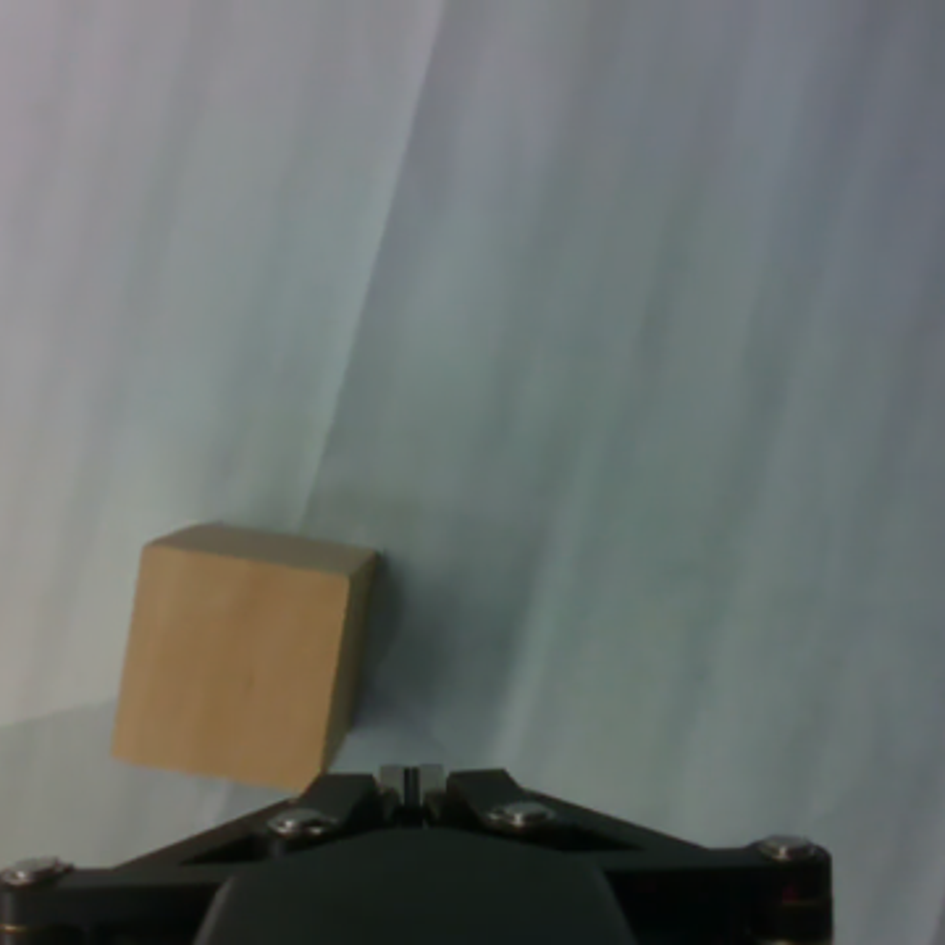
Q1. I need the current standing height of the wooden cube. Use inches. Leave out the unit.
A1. 2.3

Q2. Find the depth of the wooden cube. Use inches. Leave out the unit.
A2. 12.6

